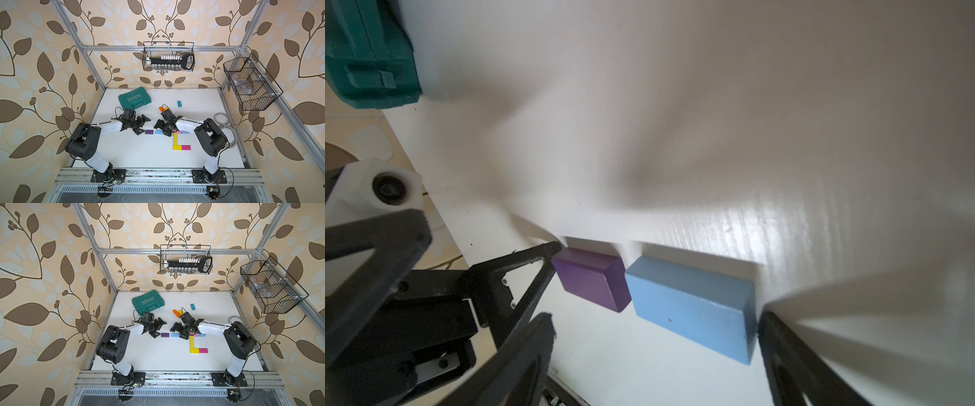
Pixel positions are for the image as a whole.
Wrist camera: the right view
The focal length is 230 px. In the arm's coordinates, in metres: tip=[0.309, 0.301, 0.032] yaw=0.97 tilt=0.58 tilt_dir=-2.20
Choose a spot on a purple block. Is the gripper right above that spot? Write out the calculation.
Purple block: at (592, 277)
Where the gripper would land: (666, 311)
Offset right in the image ≈ -0.050 m
Offset up in the image ≈ -0.009 m, ignoring height (the point only appears above the landing spot because of the viewpoint)
Image right, in the arm's axes = (cos(yaw), sin(yaw)) = (cos(0.97), sin(0.97)) = (0.565, 0.825)
Image up, in the arm's axes = (-sin(yaw), cos(yaw)) = (-0.825, 0.565)
Move = offset right * image right + offset up * image up = -0.050 * (0.565, 0.825) + (-0.009) * (-0.825, 0.565) = (-0.021, -0.046) m
Goal = tip + move = (0.309, 0.301) + (-0.021, -0.046) = (0.288, 0.255) m
Length of the move = sqrt((-0.021)^2 + (-0.046)^2) = 0.051 m
Lined up (within 0.02 m)? 0.051 >= 0.02, so no
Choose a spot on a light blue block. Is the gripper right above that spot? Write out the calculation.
Light blue block: at (690, 309)
Where the gripper would land: (666, 311)
Offset right in the image ≈ 0.012 m
Offset up in the image ≈ 0.009 m
Image right, in the arm's axes = (cos(yaw), sin(yaw)) = (cos(0.97), sin(0.97)) = (0.565, 0.825)
Image up, in the arm's axes = (-sin(yaw), cos(yaw)) = (-0.825, 0.565)
Move = offset right * image right + offset up * image up = 0.012 * (0.565, 0.825) + 0.009 * (-0.825, 0.565) = (-0.001, 0.015) m
Goal = tip + move = (0.309, 0.301) + (-0.001, 0.015) = (0.308, 0.316) m
Length of the move = sqrt((-0.001)^2 + 0.015^2) = 0.015 m
Lined up (within 0.02 m)? 0.015 < 0.02, so yes
